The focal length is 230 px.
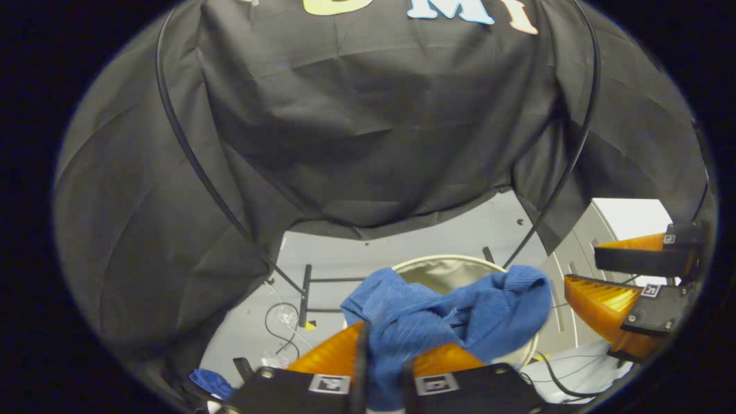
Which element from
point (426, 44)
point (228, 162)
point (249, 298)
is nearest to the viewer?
point (426, 44)

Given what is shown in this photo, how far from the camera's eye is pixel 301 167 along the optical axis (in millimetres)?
846

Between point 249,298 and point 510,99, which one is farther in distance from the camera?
point 249,298

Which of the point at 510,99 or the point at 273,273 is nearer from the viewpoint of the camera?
the point at 510,99

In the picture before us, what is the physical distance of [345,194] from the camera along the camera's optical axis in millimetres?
911

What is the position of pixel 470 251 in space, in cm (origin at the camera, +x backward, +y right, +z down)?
(-85.6, 43.5, 21.5)

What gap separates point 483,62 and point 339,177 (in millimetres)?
720

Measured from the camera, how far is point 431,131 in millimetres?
697

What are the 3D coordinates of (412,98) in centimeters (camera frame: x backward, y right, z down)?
(-63.0, 14.1, -39.9)

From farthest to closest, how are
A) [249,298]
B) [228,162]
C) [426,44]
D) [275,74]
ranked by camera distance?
[249,298], [228,162], [275,74], [426,44]

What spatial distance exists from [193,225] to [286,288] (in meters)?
0.569

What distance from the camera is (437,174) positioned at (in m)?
0.809

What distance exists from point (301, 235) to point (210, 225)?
46.5cm

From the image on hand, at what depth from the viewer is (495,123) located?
655 mm

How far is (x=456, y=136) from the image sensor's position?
2.296 feet

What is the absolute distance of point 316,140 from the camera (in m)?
0.762

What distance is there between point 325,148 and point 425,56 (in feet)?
1.679

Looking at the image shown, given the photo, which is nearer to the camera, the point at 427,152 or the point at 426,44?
the point at 426,44

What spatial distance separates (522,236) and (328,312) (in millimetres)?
969

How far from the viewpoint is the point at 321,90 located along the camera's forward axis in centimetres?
64.0

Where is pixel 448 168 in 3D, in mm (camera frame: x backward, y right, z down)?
(-790, 302, -168)

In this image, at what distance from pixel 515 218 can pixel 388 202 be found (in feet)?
2.041

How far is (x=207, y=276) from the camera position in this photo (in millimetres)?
805
